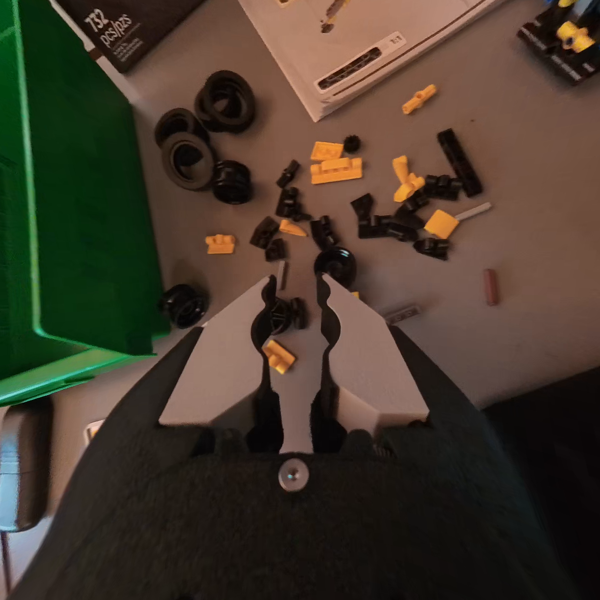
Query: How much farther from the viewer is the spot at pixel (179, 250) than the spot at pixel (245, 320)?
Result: Roughly 0.134 m farther from the camera.
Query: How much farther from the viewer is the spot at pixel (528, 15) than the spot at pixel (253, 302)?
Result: Roughly 0.080 m farther from the camera.
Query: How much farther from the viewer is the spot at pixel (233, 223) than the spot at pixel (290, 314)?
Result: Roughly 0.030 m farther from the camera.
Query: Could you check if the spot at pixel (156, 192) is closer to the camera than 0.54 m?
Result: yes
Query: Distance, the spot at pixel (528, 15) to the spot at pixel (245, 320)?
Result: They're about 0.306 m apart.
